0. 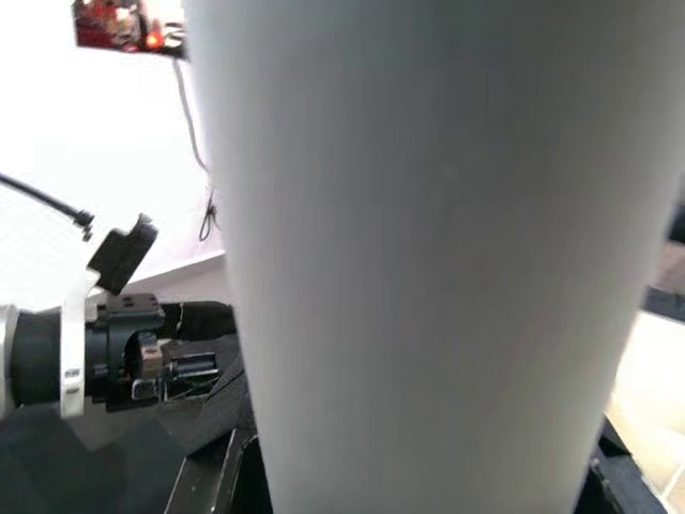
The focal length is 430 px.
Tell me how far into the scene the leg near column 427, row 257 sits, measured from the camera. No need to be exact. 5 centimeters.
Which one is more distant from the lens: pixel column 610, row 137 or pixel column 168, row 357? Pixel column 168, row 357.
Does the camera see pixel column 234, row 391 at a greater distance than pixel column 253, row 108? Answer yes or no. Yes.
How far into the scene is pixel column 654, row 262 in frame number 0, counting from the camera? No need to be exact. 5 centimeters.
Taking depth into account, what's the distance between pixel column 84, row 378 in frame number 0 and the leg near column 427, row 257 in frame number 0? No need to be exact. 24 centimeters.
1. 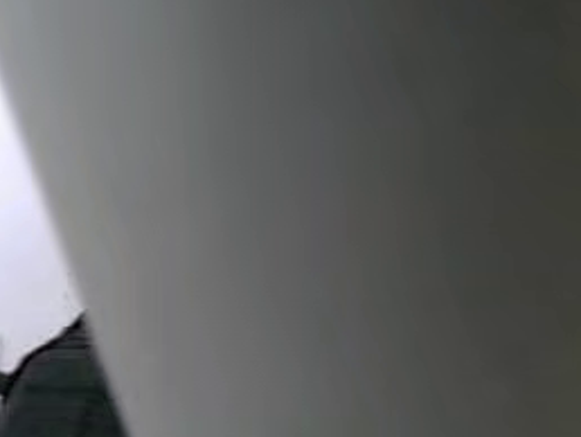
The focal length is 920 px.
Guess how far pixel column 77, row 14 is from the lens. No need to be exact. 5 centimeters.
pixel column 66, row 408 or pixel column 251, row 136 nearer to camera Pixel column 251, row 136.
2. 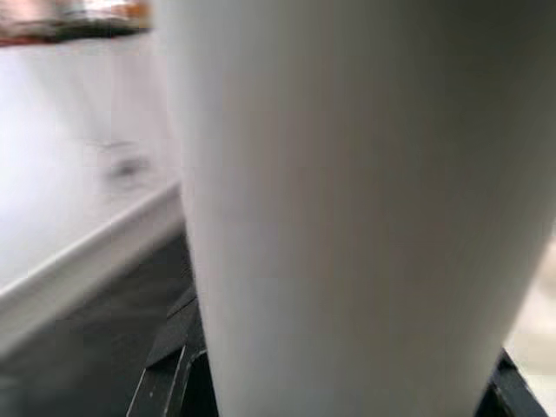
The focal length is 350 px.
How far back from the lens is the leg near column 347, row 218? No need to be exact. 4 centimeters.
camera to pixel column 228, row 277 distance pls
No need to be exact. 5 centimeters.
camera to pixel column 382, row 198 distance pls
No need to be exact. 4 centimeters.
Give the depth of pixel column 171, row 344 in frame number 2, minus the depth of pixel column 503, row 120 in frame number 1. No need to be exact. 2 centimeters.
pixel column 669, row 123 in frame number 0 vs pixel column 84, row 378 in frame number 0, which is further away Pixel column 84, row 378 in frame number 0.
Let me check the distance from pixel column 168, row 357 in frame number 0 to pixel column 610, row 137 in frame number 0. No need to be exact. 23 centimeters.
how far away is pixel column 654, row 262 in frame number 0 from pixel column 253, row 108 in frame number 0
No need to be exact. 5 centimeters.
